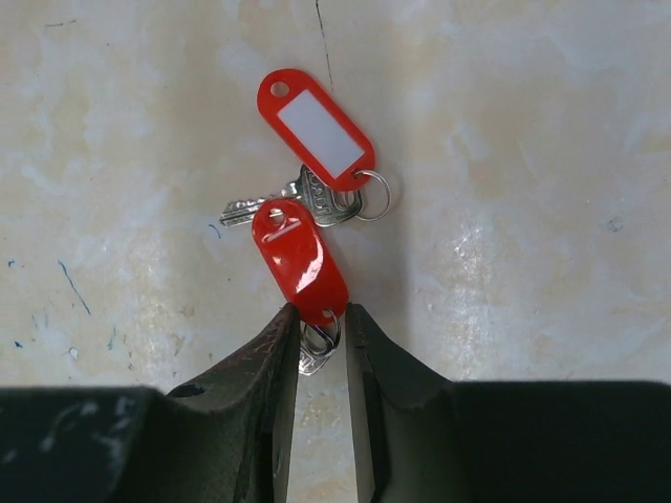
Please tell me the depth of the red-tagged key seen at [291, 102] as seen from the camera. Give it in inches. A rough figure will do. Around 5 inches.
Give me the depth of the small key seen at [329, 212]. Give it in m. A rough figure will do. It's about 0.15 metres away.
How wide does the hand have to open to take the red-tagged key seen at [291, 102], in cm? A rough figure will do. It's about 2 centimetres across.
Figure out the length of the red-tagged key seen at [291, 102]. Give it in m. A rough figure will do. Maybe 0.05 metres.
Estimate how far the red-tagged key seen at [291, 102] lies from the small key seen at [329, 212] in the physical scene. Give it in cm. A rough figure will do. Roughly 4 centimetres in a straight line.
